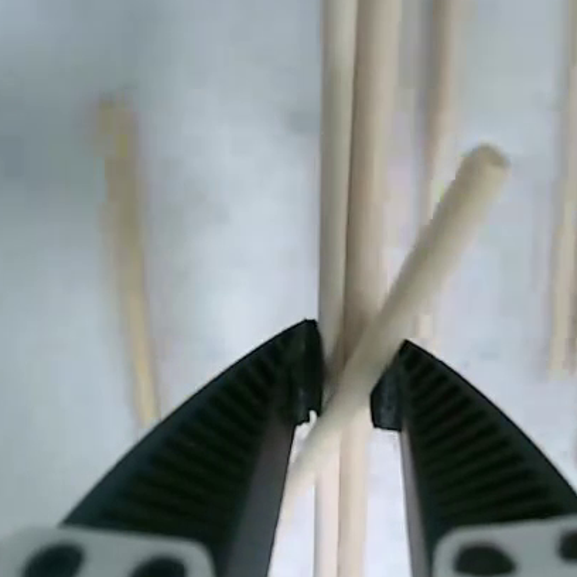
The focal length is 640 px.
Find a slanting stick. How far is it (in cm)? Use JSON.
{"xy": [118, 142], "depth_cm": 16.0}
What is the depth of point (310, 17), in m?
0.157
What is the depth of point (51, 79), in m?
0.155
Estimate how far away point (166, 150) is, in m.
0.162
